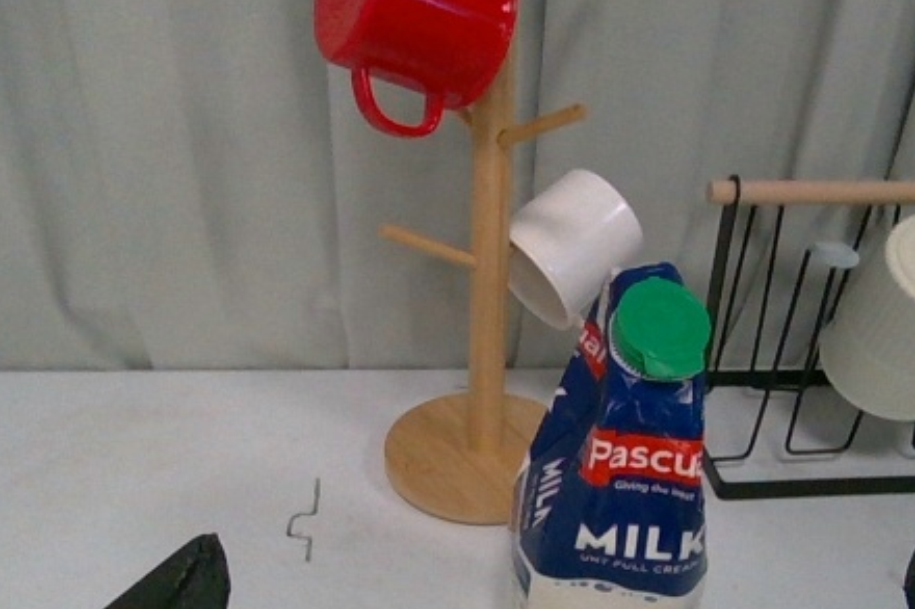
left-right and up-down from the tool axis to the cup at pixel [414, 3] (centimetres; use signs: + is right and up)	[-3.4, 3.0]
depth reading for the green cap (centimetres)	25.6
lateral move to align with the green cap (centimetres; positive means right)	4.9
